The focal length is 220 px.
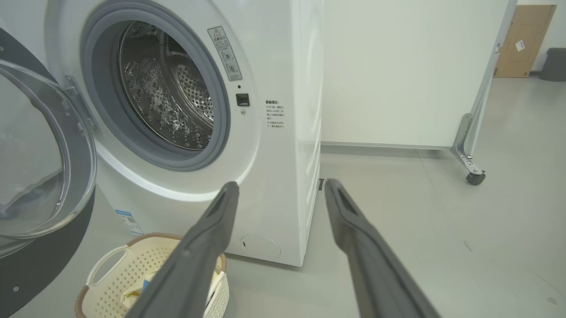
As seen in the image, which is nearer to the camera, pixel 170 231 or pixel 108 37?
pixel 108 37

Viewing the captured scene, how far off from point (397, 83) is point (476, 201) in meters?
0.509

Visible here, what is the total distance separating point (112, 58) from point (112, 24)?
4.42 inches

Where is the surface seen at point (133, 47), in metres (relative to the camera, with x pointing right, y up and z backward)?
(-0.318, 0.237, -0.461)

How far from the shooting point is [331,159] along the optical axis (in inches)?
41.37

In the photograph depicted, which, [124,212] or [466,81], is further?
[466,81]

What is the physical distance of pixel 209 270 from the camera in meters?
0.078

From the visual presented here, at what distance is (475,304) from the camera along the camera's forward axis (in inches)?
18.45

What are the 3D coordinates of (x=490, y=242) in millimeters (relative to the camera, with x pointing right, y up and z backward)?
(591, -239, -598)

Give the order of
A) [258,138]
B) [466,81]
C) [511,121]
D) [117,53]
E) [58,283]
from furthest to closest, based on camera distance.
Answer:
[511,121] > [466,81] > [58,283] > [117,53] > [258,138]

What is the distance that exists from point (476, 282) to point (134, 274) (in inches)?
32.69

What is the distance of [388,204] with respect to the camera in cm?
76.6

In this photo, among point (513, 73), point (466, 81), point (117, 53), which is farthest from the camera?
point (513, 73)

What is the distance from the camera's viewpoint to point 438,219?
68.9 cm

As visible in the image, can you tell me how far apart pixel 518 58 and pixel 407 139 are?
2.182 metres

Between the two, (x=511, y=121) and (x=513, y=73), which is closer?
(x=511, y=121)

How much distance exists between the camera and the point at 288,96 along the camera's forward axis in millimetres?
328

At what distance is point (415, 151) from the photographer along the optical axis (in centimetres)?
105.1

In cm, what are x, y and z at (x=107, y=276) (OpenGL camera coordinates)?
(-38.7, -26.2, -47.3)

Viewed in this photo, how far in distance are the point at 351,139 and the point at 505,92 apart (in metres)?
1.701

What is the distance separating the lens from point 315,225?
708 mm

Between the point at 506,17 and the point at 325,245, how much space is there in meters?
0.951

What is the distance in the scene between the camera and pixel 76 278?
597 millimetres
